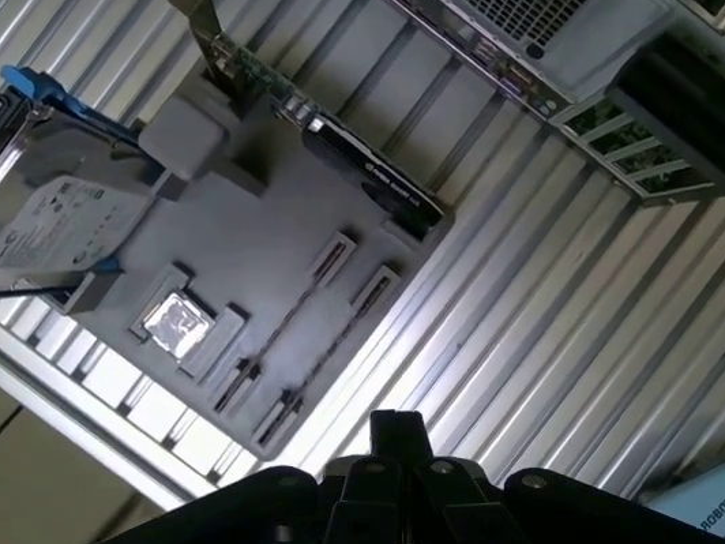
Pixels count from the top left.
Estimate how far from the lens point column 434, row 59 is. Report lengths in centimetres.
The camera is 36.5cm from point column 434, row 59.
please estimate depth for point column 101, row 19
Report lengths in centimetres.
It's about 36.0cm away.
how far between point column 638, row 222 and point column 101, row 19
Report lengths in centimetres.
About 39.6cm apart.
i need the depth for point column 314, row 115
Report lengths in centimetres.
Approximately 29.2cm.
